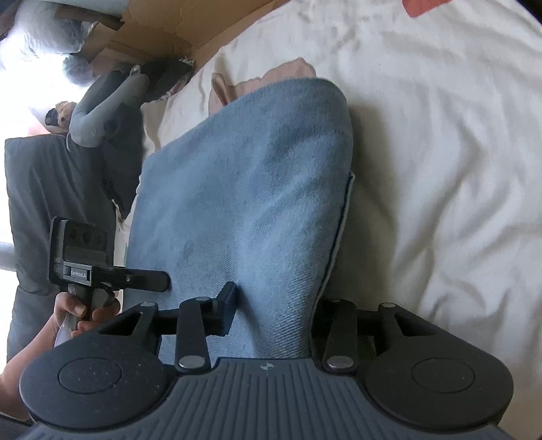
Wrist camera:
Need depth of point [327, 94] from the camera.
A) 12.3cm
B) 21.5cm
A
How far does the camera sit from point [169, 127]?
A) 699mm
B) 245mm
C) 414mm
C
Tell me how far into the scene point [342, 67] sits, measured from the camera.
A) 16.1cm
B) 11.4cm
A
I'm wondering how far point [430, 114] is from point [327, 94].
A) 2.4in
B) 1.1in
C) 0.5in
A
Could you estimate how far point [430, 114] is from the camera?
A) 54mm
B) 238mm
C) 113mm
C
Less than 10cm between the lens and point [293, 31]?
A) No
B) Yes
A
